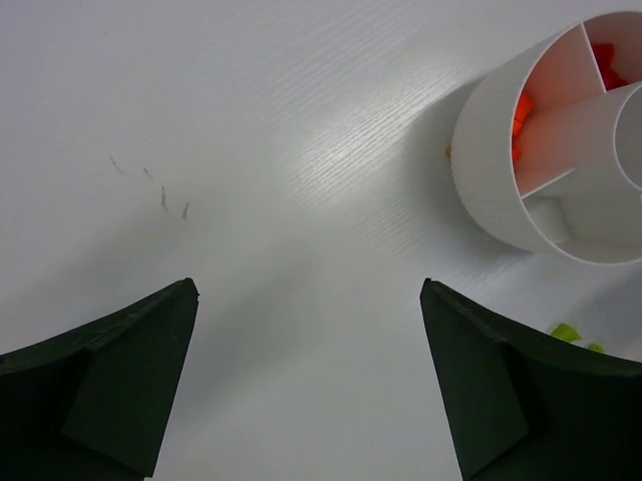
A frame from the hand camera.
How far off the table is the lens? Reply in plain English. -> It's 29.5 centimetres up.
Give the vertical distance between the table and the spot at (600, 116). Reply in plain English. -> It's 10.5 centimetres up.
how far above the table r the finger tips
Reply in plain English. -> I'd estimate 15.0 centimetres.
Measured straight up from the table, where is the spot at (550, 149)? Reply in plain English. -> Its height is 7.0 centimetres.
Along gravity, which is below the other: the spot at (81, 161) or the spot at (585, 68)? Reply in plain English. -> The spot at (81, 161) is lower.
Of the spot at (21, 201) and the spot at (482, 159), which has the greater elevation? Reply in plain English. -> The spot at (482, 159) is higher.
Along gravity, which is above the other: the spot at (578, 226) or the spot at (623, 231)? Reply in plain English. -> It's the spot at (623, 231).
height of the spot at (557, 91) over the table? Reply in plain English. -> It's 6.2 centimetres up.
